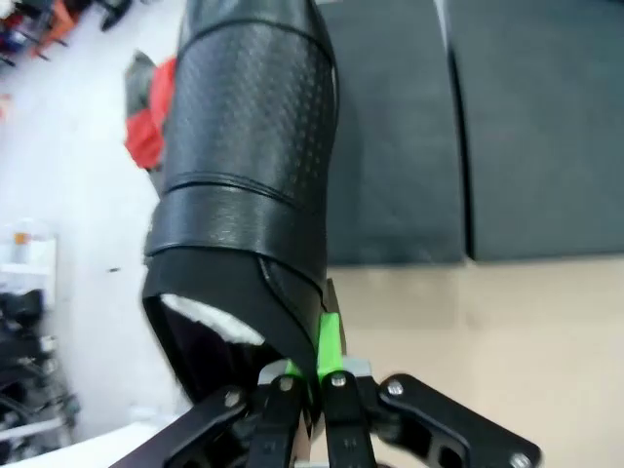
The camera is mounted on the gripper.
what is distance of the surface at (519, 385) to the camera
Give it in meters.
Estimated at 0.310 meters.

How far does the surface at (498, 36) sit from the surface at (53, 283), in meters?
I get 2.542 meters.

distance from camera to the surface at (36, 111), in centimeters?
Somewhere near 221.5 centimeters.

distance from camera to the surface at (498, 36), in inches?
Maybe 9.9 inches.

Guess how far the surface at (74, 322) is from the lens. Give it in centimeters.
178.5 centimeters or so.

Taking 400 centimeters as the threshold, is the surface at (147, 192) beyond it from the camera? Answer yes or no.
No.

